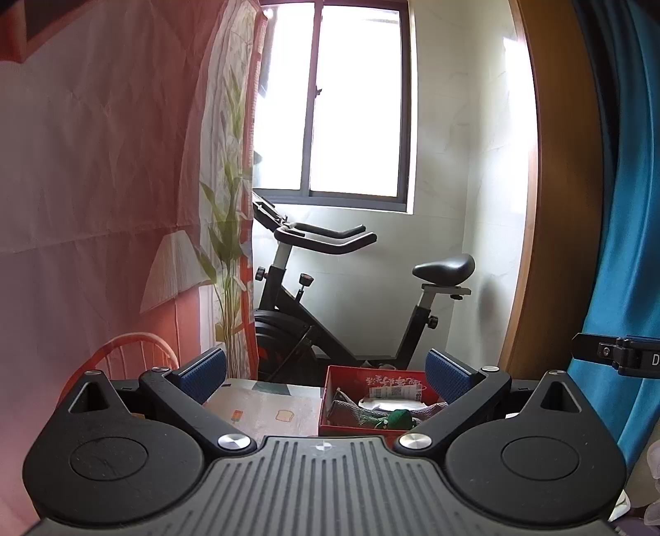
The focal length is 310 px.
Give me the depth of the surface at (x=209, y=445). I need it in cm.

6.0 cm, roughly.

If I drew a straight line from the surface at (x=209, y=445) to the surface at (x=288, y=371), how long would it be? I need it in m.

Around 1.222 m, point to point.

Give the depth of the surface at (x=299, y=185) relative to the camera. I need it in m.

1.535 m or so.

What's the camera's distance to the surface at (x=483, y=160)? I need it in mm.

Roughly 1160 mm from the viewpoint.

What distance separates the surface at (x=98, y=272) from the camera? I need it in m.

The depth is 0.319 m.

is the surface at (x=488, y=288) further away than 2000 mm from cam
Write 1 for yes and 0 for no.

0

